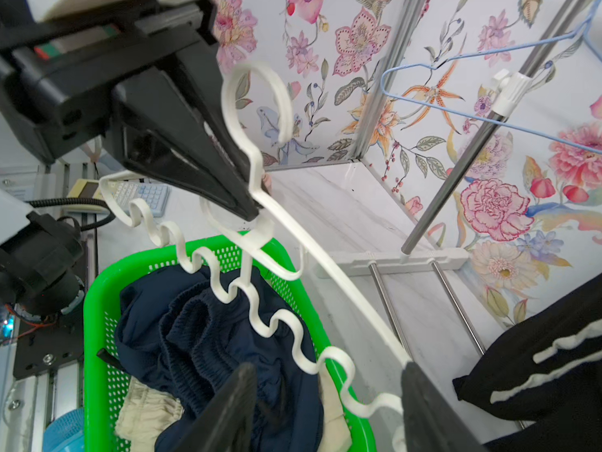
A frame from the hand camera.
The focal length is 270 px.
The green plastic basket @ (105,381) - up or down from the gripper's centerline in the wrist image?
Down
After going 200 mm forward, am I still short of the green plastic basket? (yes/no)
No
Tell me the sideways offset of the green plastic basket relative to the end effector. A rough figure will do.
237 mm to the left
